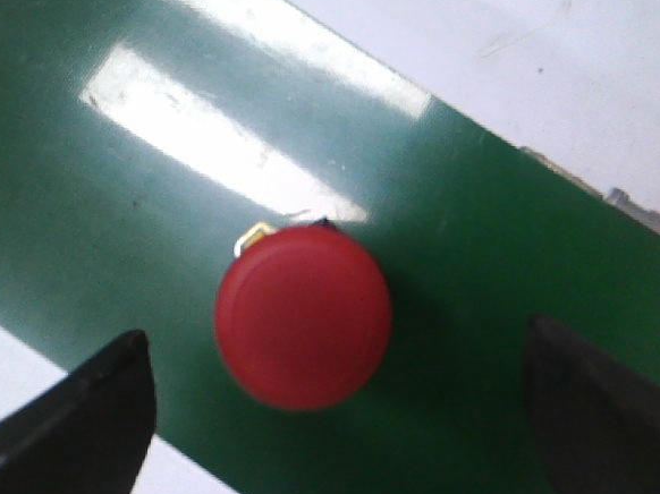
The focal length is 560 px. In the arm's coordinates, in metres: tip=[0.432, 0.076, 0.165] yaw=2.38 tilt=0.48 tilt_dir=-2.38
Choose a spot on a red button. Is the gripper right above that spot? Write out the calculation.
Red button: pixel (304, 307)
Spot straight below the gripper: (346, 367)
Offset right in the image ≈ -0.008 m
Offset up in the image ≈ 0.013 m
Image right, in the arm's axes = (cos(yaw), sin(yaw)) = (cos(2.38), sin(2.38)) = (-0.724, 0.690)
Image up, in the arm's axes = (-sin(yaw), cos(yaw)) = (-0.690, -0.724)
Move = offset right * image right + offset up * image up = -0.008 * (-0.724, 0.690) + 0.013 * (-0.690, -0.724) = (-0.003, -0.015) m
Target = tip + move = (0.432, 0.076) + (-0.003, -0.015) = (0.429, 0.061) m
Length of the move = sqrt((-0.003)^2 + (-0.015)^2) = 0.015 m
Lined up (within 0.02 m)? 0.015 < 0.02, so yes
